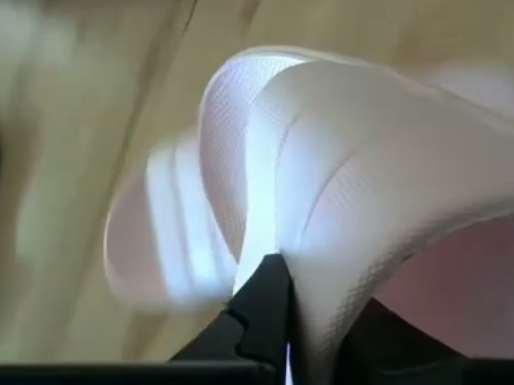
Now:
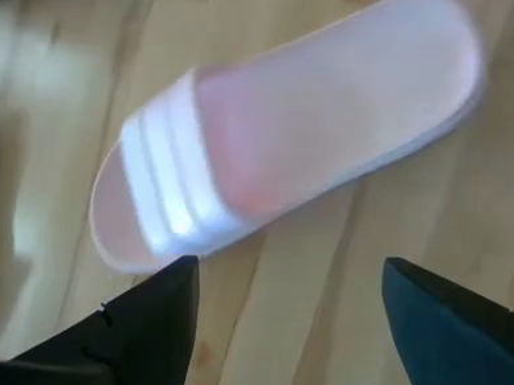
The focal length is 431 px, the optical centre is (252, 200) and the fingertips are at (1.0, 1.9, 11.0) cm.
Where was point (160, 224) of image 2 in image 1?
[182, 268]
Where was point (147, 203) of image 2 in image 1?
[170, 247]
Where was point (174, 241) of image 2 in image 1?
[193, 287]
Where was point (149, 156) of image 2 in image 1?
[178, 200]
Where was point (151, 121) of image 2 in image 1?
[183, 164]
